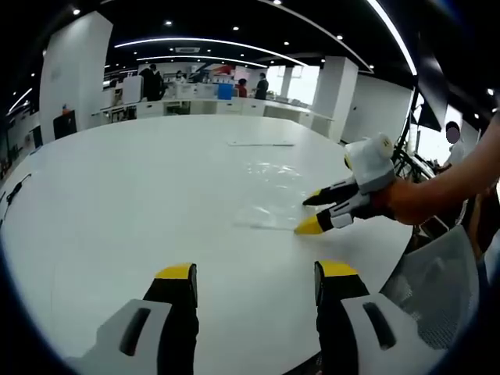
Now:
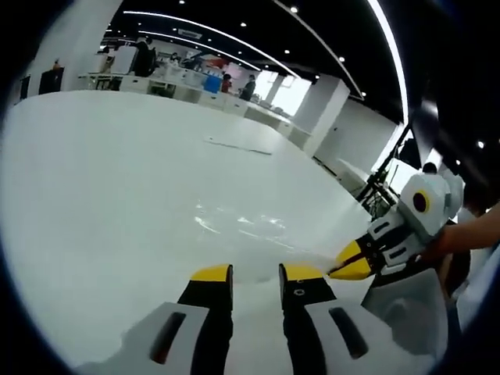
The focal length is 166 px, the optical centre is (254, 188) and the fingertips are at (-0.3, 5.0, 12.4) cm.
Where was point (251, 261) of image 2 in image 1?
[283, 246]
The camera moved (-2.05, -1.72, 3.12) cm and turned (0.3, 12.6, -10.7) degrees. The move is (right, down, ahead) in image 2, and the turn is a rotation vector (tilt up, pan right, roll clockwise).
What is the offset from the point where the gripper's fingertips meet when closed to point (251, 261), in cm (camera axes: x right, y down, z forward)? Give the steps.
In image 1: (283, 246)
Lens distortion: too large to triangulate
Depth by eye ≈ 22.6 cm
Right of the camera ≈ -0.5 cm
Down from the camera ≈ 10.6 cm
Offset = (right, down, depth) − fingertips = (-0.5, 10.6, 22.6) − (-0.3, 5.0, 12.4) = (-0.2, 5.6, 10.2) cm
Between the fingers? no
